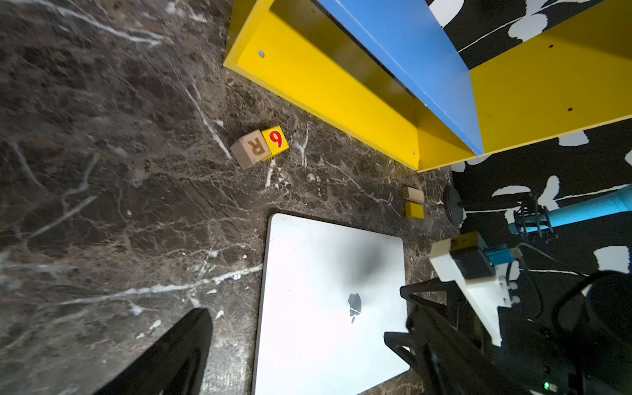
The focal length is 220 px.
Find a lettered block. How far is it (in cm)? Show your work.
Position in the image: (251, 150)
Edge pixels: (235, 157), (265, 141)
Span in pixels = √((265 − 235)² + (157 − 141)²) = 34 px
Actual span ≈ 3.9 cm
Distance from the camera = focal length × actual span / span in pixels = 220 × 3.9 / 34 = 25.2 cm
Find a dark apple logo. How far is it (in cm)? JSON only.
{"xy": [354, 301], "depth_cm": 34.0}
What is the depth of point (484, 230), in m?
0.73
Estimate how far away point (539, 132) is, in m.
0.40
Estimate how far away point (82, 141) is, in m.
0.18
